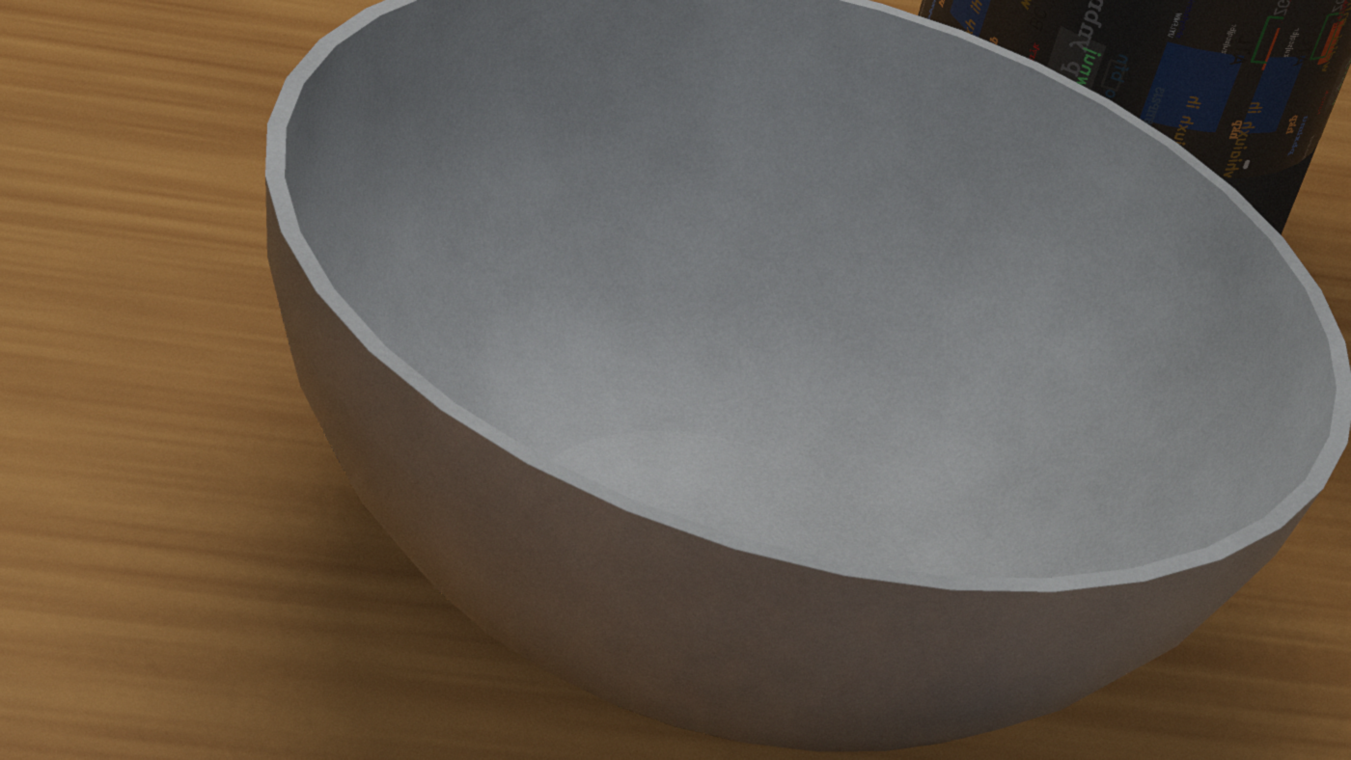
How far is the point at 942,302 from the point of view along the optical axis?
58.5cm

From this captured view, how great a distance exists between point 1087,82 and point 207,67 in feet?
0.595

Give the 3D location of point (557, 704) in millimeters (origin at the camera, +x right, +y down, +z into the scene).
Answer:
(-19, 53, 507)

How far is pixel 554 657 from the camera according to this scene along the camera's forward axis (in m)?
0.471

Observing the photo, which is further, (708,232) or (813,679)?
(708,232)

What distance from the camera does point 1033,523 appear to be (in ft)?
1.828

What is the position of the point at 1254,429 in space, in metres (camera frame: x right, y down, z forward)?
(0.098, 0.008, 0.531)

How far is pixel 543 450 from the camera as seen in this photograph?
1.826 feet

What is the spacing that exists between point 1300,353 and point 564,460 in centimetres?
13.0

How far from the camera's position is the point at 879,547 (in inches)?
21.94

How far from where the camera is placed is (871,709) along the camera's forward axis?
45.8cm

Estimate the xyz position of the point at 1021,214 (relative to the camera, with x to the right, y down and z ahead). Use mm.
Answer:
(64, -31, 581)

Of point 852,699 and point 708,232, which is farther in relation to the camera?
point 708,232

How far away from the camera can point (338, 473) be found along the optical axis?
0.545 metres

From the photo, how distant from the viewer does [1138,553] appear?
1.757 ft

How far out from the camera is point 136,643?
0.495 meters

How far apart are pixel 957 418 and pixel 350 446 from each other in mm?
146

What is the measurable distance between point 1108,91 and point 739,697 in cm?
20.1

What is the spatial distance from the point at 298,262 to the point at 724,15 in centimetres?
14.1

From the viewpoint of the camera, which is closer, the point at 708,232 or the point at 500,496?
the point at 500,496

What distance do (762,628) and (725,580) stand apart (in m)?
0.011
